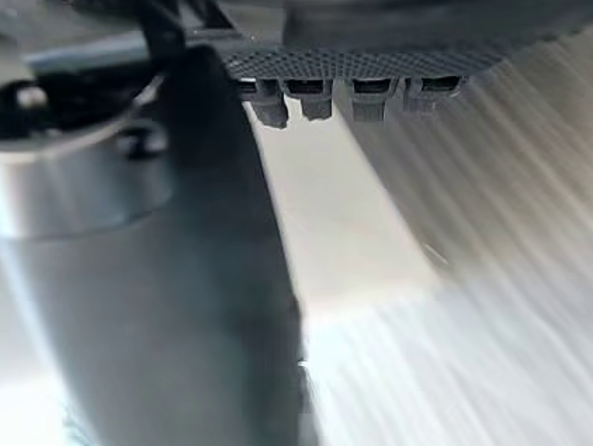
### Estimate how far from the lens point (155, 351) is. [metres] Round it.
0.06 metres.

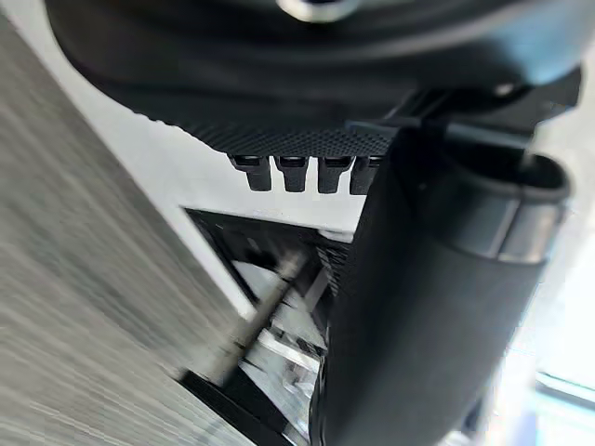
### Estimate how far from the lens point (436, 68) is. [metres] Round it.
0.04 metres.

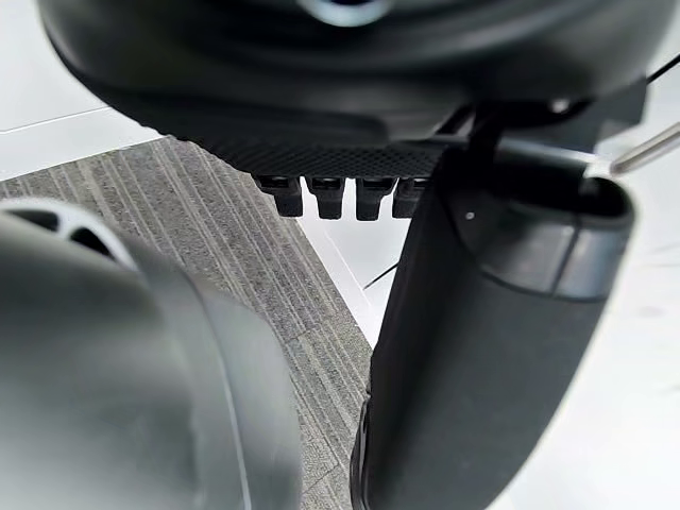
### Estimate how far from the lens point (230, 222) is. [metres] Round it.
0.60 metres.

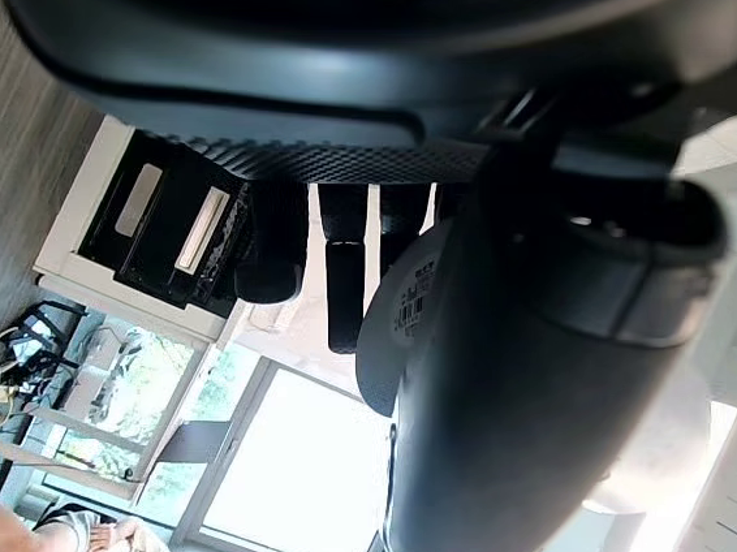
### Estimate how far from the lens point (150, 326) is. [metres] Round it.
1.58 metres.

